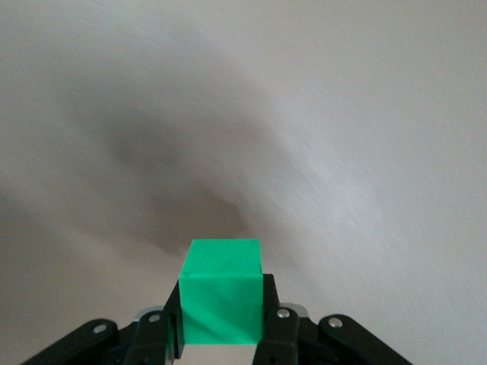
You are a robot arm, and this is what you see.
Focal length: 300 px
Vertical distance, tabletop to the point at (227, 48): 0.0 centimeters.
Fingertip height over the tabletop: 3.6 centimeters.
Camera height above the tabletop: 19.0 centimeters.
